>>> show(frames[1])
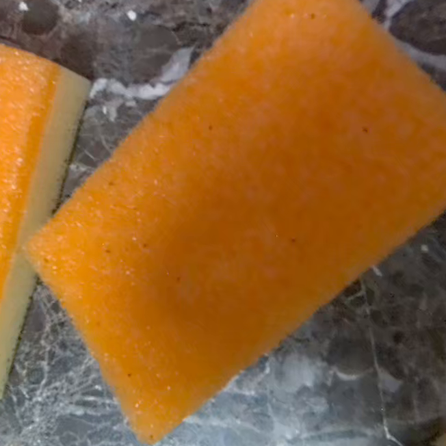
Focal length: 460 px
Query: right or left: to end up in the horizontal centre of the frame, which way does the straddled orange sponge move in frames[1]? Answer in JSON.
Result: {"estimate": "left"}
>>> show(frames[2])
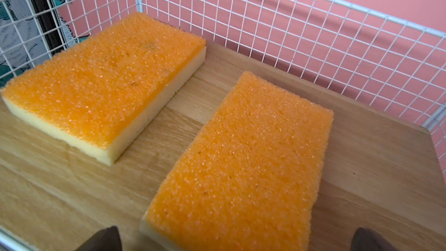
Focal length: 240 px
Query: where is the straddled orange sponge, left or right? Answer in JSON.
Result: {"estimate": "left"}
